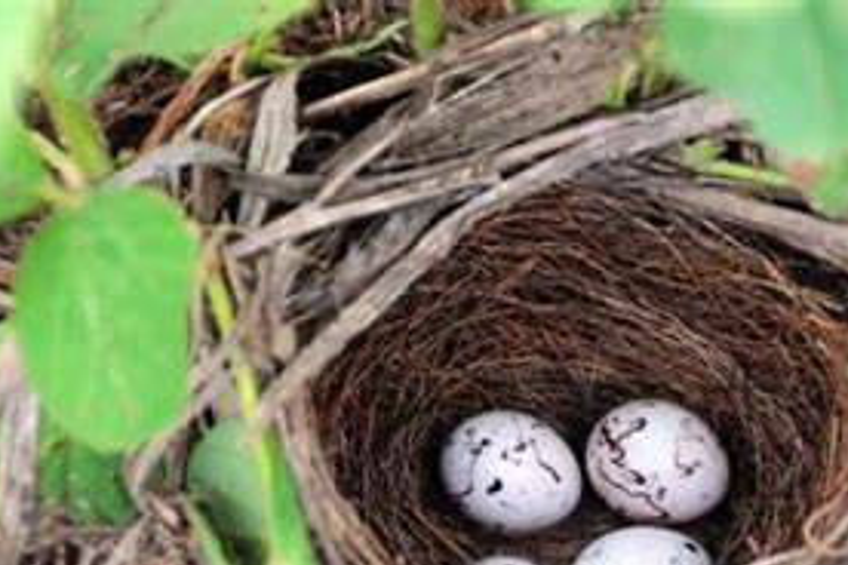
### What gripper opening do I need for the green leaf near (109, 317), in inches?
Probably around 0.8 inches.

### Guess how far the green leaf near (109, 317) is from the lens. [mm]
Estimated at 426 millimeters.

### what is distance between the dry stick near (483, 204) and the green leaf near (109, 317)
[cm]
They're about 6.3 centimeters apart.

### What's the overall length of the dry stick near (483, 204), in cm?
It's 7.6 centimeters long.

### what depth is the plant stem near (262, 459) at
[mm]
Estimated at 438 millimeters.

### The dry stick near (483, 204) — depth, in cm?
Depth: 46.7 centimeters.

